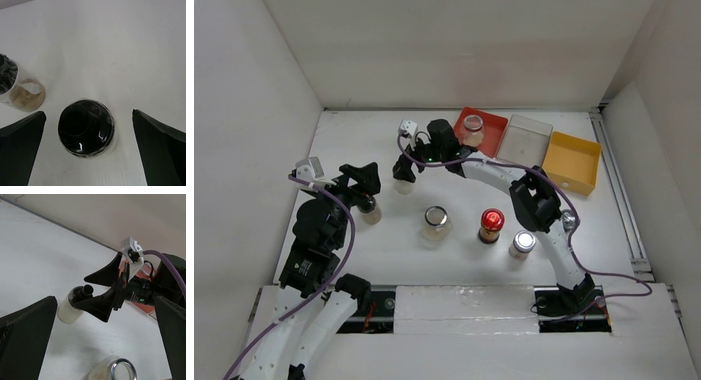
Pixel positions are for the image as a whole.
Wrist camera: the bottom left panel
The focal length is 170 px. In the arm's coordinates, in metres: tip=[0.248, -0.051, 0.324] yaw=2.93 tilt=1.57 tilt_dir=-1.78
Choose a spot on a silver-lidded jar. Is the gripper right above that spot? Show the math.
Silver-lidded jar: at (117, 372)
Where the gripper would land: (37, 367)
Offset right in the picture ~ 0.148 m
Offset up in the picture ~ -0.011 m
Picture right, in the arm's axes = (cos(yaw), sin(yaw)) = (cos(2.93), sin(2.93)) = (-0.978, 0.210)
Picture up, in the arm's axes = (-sin(yaw), cos(yaw)) = (-0.210, -0.978)
Move = offset right * picture right + offset up * picture up = 0.148 * (-0.978, 0.210) + (-0.011) * (-0.210, -0.978) = (-0.142, 0.042) m
Goal = tip + move = (0.248, -0.051) + (-0.142, 0.042) = (0.106, -0.009) m
Distance to move = sqrt((-0.142)**2 + 0.042**2) = 0.148 m
Lined up (within 0.02 m)? 0.148 >= 0.02, so no
